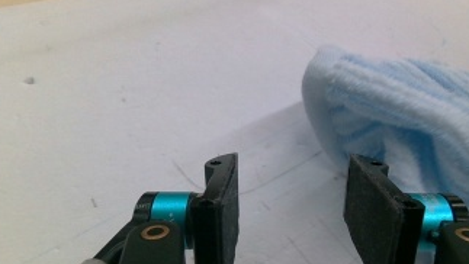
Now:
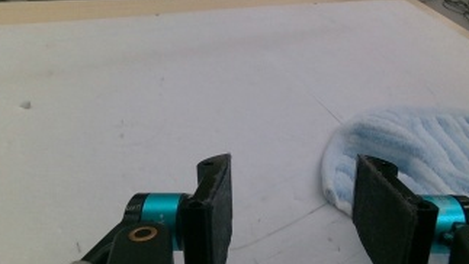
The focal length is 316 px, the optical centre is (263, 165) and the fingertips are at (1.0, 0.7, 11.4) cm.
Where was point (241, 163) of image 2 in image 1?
[242, 115]
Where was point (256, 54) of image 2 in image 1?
[250, 10]
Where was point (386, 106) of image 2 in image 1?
[388, 51]
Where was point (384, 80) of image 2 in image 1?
[385, 22]
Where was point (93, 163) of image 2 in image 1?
[99, 127]
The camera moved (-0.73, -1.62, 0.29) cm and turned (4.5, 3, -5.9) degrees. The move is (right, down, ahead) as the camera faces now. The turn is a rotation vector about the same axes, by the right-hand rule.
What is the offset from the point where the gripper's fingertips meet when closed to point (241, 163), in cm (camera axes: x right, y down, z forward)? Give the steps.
Same point in image 1: (242, 115)
Lens distortion: small
Corrected for the turn = (242, 115) rotated by (-4.5, -3, 5.9) degrees = (230, 137)
Shift in y = 137 - 163 = -26 px
Pixels from centre = 137 - 165 = -28 px
Depth = (focal length * move down - pixels from centre * move ahead) / shift = (316 * (-1.62) - (-28) * 0.29) / (-26) = (-511.92 - (-8.12)) / (-26) = -503.8 / (-26) = 19.4 cm
Right of the camera = (x - centre x) * depth / focal length = (241 - 263) * 19.4 / 316 = -1.4 cm
Down from the camera = (y - centre y) * depth / focal length = (163 - 165) * 19.4 / 316 = -0.1 cm
From the fingertips = (right, down, depth) - fingertips = (-1.4, -0.1, 19.4) - (1.0, 0.7, 11.4) = (-2.4, -0.8, 8.0) cm
Would closing now pinch that exact spot? no
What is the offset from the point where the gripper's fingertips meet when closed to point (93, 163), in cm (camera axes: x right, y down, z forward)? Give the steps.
Same point in image 1: (99, 127)
Lens distortion: small
Corrected for the turn = (99, 127) rotated by (-4.5, -3, 5.9) degrees = (83, 133)
Shift in y = 133 - 163 = -30 px
Pixels from centre = 133 - 165 = -32 px
Depth = (focal length * move down - pixels from centre * move ahead) / shift = (316 * (-1.62) - (-32) * 0.29) / (-30) = (-511.92 - (-9.28)) / (-30) = -502.64 / (-30) = 16.8 cm
Right of the camera = (x - centre x) * depth / focal length = (93 - 263) * 16.8 / 316 = -9.0 cm
Down from the camera = (y - centre y) * depth / focal length = (163 - 165) * 16.8 / 316 = -0.1 cm
From the fingertips = (right, down, depth) - fingertips = (-9.0, -0.1, 16.8) - (1.0, 0.7, 11.4) = (-10.0, -0.8, 5.4) cm
Would closing now pinch that exact spot? no
